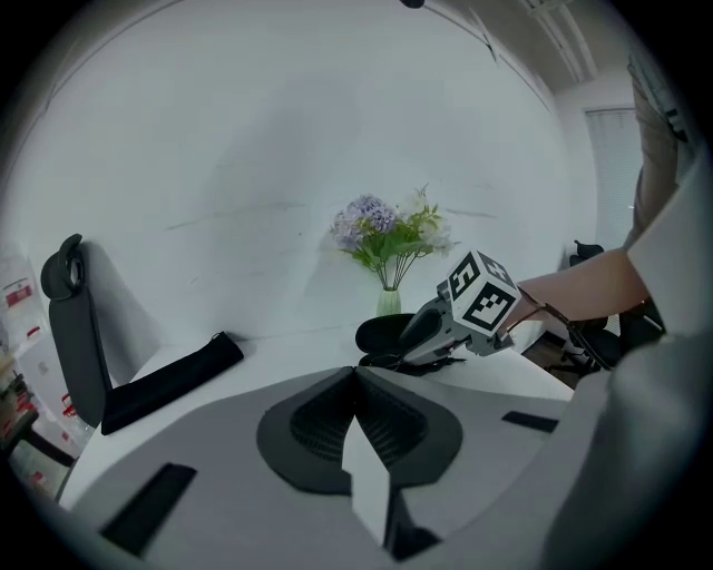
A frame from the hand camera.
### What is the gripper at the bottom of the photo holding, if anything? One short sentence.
It doesn't appear to be holding anything.

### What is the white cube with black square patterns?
A fiducial marker cube

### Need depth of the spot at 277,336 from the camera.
The spot at 277,336 sits 40.6 centimetres from the camera.

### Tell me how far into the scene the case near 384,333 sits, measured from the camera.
The range from the camera to the case near 384,333 is 32.2 centimetres.

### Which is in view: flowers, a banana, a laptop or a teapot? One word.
Flowers

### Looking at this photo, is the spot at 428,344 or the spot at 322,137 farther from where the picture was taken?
For the spot at 428,344 versus the spot at 322,137, the deeper object is the spot at 322,137.

